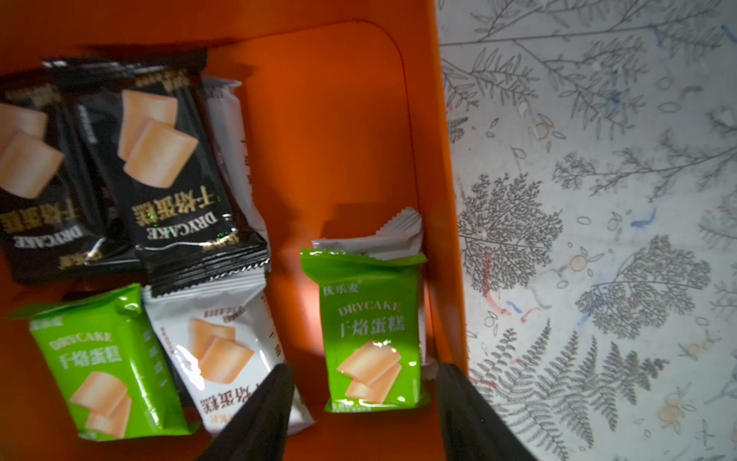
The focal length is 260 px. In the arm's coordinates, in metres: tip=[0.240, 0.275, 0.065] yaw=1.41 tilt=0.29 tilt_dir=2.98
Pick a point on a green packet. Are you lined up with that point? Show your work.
Green packet: pixel (367, 287)
Going straight down, the gripper lands at: (366, 342)
Gap right in the image ~ 0.000 m
Gap up in the image ~ 0.024 m
Image right, in the arm's axes = (cos(yaw), sin(yaw)) = (cos(1.41), sin(1.41)) = (0.160, 0.987)
Image up, in the arm's axes = (-sin(yaw), cos(yaw)) = (-0.987, 0.160)
Move = gap right * image right + gap up * image up = 0.000 * (0.160, 0.987) + 0.024 * (-0.987, 0.160) = (-0.024, 0.004) m
Target = tip + move = (0.240, 0.275) + (-0.024, 0.004) = (0.216, 0.279) m
Length of the move = sqrt((-0.024)**2 + 0.004**2) = 0.024 m
Lined up (within 0.02 m)? 0.024 >= 0.02, so no
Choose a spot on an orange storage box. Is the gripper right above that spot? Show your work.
Orange storage box: pixel (336, 66)
Going straight down, the gripper lands at: (366, 342)
Gap right in the image ~ -0.015 m
Gap up in the image ~ 0.116 m
Image right, in the arm's axes = (cos(yaw), sin(yaw)) = (cos(1.41), sin(1.41)) = (0.160, 0.987)
Image up, in the arm's axes = (-sin(yaw), cos(yaw)) = (-0.987, 0.160)
Move = gap right * image right + gap up * image up = -0.015 * (0.160, 0.987) + 0.116 * (-0.987, 0.160) = (-0.117, 0.004) m
Target = tip + move = (0.240, 0.275) + (-0.117, 0.004) = (0.123, 0.279) m
Length of the move = sqrt((-0.117)**2 + 0.004**2) = 0.117 m
Lined up (within 0.02 m)? 0.117 >= 0.02, so no
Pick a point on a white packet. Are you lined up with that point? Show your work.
White packet: pixel (221, 308)
Going straight down, the gripper lands at: (366, 342)
Gap right in the image ~ -0.063 m
Gap up in the image ~ 0.016 m
Image right, in the arm's axes = (cos(yaw), sin(yaw)) = (cos(1.41), sin(1.41)) = (0.160, 0.987)
Image up, in the arm's axes = (-sin(yaw), cos(yaw)) = (-0.987, 0.160)
Move = gap right * image right + gap up * image up = -0.063 * (0.160, 0.987) + 0.016 * (-0.987, 0.160) = (-0.026, -0.060) m
Target = tip + move = (0.240, 0.275) + (-0.026, -0.060) = (0.214, 0.215) m
Length of the move = sqrt((-0.026)**2 + (-0.060)**2) = 0.065 m
Lined up (within 0.02 m)? 0.065 >= 0.02, so no
